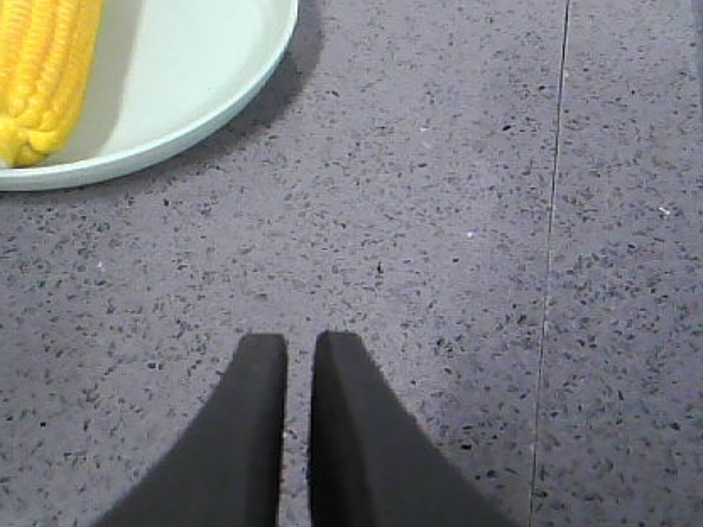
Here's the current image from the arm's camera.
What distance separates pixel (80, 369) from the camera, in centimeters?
26.2 centimeters.
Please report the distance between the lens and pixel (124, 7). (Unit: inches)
14.4 inches.
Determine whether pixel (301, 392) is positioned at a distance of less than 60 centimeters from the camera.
Yes.
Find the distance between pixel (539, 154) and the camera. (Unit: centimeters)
31.6 centimeters.
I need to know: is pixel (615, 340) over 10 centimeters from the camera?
Yes.
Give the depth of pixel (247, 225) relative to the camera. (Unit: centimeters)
29.7 centimeters.
